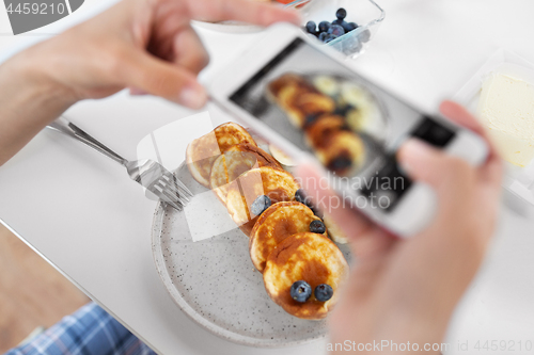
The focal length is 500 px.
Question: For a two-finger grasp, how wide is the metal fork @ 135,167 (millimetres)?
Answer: I'd say 23 mm.

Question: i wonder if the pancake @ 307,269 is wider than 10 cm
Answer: no

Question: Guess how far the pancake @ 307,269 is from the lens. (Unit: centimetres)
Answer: Looks like 46.5 cm.

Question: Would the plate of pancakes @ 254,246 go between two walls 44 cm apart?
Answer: yes

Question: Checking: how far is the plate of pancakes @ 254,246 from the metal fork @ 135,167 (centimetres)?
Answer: Close to 15.9 cm.

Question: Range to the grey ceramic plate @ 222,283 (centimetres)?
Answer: That's 48.7 cm.

